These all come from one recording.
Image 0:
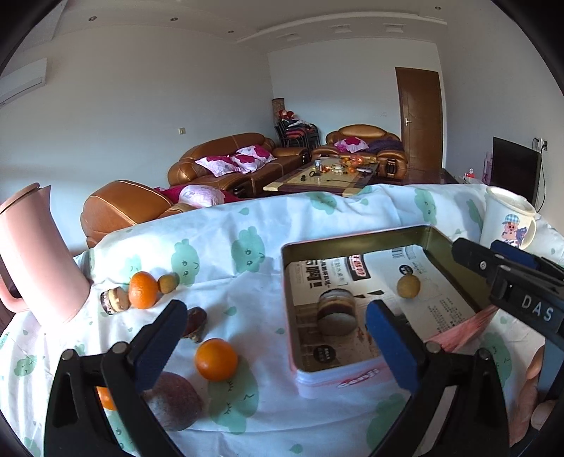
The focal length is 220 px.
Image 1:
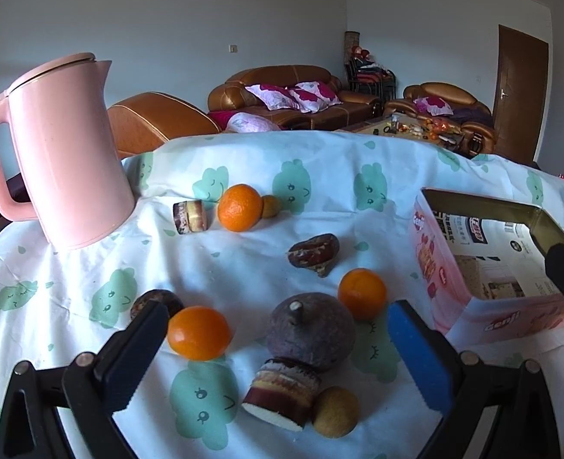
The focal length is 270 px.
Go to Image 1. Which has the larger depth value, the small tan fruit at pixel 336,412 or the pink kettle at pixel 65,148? the pink kettle
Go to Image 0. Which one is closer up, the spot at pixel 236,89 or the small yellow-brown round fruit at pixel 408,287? the small yellow-brown round fruit at pixel 408,287
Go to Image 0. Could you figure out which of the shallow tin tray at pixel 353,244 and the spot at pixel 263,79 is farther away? the spot at pixel 263,79
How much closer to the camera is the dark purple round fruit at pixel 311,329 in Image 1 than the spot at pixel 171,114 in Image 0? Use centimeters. 204.0 cm
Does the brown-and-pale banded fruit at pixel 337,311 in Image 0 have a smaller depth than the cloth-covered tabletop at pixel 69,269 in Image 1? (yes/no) yes
